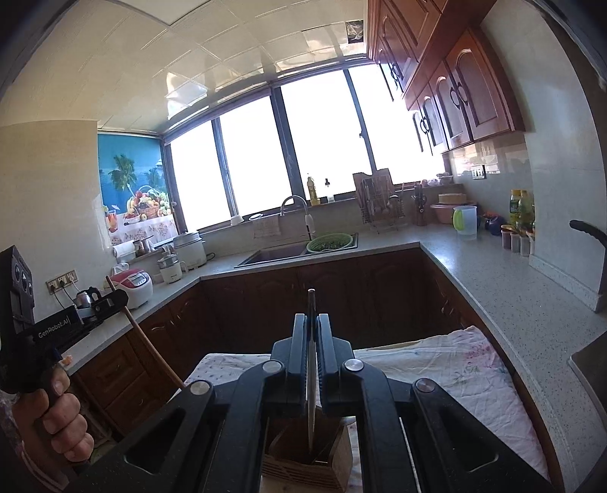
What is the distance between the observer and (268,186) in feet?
6.230

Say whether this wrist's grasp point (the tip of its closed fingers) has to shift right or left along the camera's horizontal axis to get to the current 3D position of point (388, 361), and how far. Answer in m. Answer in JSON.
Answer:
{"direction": "right", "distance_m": 0.168}

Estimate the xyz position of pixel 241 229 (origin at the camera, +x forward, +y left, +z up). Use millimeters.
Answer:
(1841, 543, 247)

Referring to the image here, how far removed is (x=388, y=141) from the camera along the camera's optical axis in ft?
5.192

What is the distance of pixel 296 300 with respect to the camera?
51.40 inches

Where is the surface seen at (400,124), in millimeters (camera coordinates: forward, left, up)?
(1521, -726, 1064)

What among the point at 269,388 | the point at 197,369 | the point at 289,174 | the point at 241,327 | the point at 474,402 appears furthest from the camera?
the point at 289,174

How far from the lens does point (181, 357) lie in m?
1.128

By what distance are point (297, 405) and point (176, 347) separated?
1372mm

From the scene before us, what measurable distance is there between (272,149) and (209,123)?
2.419ft

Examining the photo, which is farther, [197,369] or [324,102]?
[324,102]

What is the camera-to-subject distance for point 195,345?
4.155 ft

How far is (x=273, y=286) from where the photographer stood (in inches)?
51.91

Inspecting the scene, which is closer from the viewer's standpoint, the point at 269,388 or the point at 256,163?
the point at 269,388

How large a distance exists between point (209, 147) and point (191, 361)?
6.003 feet

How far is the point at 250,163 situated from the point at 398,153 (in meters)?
1.243

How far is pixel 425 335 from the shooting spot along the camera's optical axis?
111.7cm

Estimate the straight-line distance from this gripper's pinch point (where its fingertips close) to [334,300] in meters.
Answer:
1.146

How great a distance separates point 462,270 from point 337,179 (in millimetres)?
1315

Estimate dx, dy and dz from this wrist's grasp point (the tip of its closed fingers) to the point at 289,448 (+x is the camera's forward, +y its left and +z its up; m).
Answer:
(0.073, 0.022, -0.180)

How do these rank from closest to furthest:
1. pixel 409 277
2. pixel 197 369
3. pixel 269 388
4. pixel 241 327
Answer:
pixel 269 388
pixel 197 369
pixel 409 277
pixel 241 327

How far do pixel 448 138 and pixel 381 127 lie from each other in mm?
815

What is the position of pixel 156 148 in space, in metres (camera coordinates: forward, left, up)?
(1.810, 1.541, 1.136)

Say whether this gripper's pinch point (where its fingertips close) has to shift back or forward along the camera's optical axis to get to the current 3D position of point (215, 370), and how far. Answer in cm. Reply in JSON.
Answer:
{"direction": "forward", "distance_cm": 40.6}

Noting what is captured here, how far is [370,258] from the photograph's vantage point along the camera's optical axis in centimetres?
115.4

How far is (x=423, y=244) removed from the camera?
3.343 feet

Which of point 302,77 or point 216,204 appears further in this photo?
point 216,204
